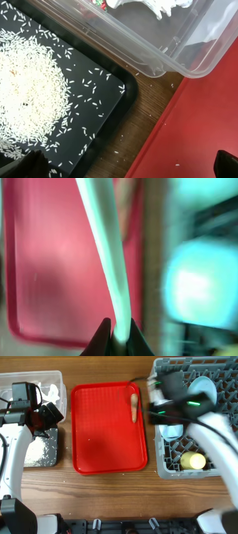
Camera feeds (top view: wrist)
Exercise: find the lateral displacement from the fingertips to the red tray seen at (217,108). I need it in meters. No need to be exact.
Right by 0.13 m.
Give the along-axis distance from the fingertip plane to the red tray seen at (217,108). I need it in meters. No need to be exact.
0.17 m.
